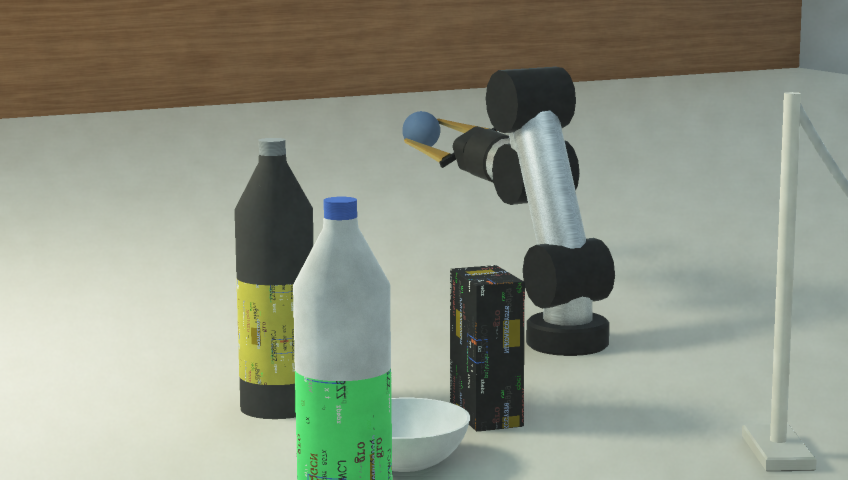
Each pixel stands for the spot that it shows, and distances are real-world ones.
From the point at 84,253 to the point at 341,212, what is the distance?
1.34 metres

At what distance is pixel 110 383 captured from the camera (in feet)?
6.55

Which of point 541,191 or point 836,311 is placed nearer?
point 541,191

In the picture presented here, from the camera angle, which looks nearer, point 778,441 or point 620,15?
point 778,441

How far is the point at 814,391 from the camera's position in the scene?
6.393 ft

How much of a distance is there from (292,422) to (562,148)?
1.792ft

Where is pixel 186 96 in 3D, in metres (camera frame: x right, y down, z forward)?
(-0.656, -0.396, 4.554)

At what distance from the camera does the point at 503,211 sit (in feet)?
10.01

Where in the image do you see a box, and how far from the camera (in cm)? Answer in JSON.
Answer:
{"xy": [487, 346], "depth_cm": 179.3}

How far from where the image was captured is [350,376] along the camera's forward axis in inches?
57.72

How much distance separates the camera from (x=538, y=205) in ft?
6.97

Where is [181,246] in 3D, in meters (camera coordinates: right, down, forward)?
(-0.407, 0.011, 2.764)

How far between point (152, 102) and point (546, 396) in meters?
2.78

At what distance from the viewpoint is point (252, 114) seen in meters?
4.40

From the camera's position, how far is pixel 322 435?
4.857 ft

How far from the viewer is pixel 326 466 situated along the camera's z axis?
58.46 inches

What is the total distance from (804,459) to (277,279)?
59.6cm

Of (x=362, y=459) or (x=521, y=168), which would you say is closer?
(x=362, y=459)
